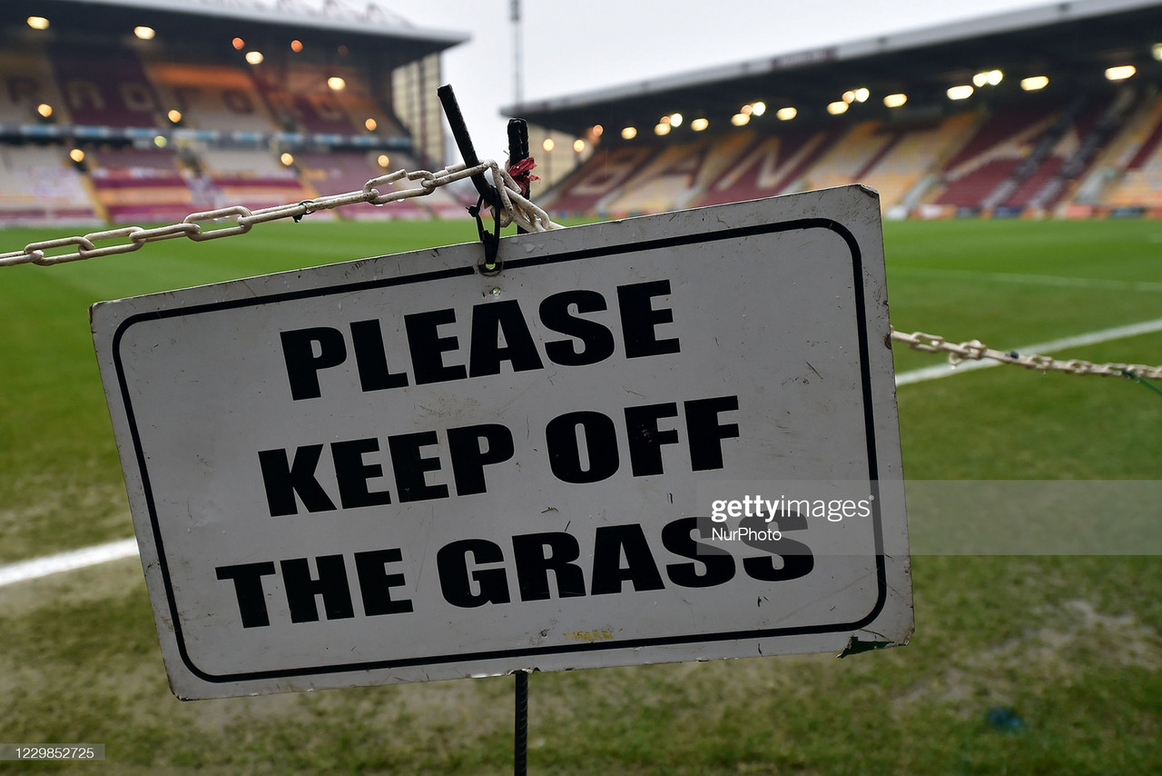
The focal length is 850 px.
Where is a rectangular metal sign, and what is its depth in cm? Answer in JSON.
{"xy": [522, 453], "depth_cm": 52.3}
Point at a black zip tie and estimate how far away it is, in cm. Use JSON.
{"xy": [488, 239], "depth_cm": 48.6}
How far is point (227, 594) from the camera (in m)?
0.543
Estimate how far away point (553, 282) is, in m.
0.498
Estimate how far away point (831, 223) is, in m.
0.496
